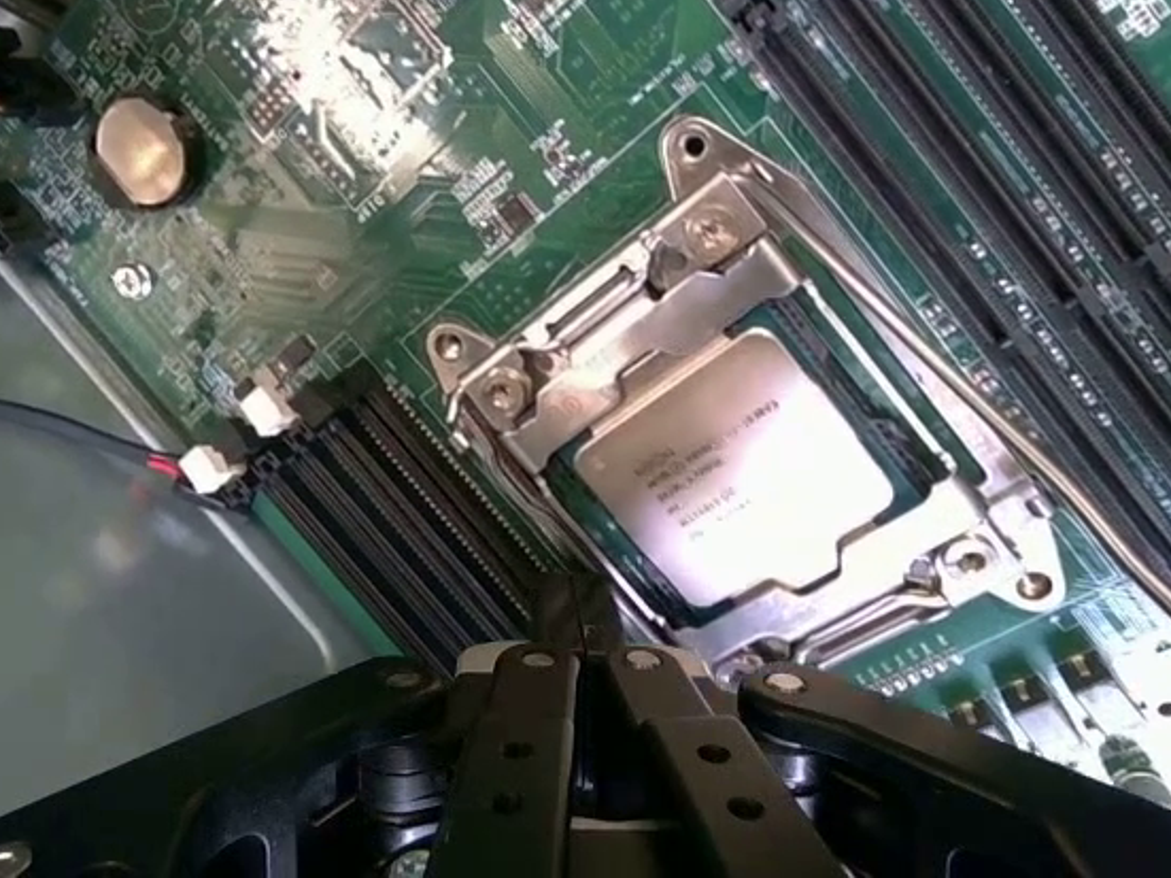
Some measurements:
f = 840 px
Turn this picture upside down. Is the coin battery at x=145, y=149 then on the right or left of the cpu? right
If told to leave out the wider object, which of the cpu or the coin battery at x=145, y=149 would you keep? the coin battery
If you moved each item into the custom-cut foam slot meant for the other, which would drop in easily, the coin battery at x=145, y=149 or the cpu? the coin battery
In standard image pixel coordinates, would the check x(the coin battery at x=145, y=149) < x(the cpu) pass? yes
